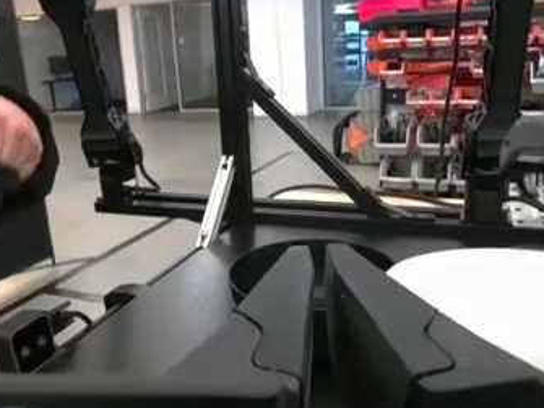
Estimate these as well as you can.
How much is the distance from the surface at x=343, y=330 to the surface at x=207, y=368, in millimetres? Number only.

35

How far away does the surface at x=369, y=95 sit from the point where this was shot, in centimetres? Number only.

281.7

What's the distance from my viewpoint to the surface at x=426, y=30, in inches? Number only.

92.1

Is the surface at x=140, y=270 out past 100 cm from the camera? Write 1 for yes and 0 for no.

1

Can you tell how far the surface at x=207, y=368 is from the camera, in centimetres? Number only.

5.9

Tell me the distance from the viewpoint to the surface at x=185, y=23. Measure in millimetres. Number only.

4882

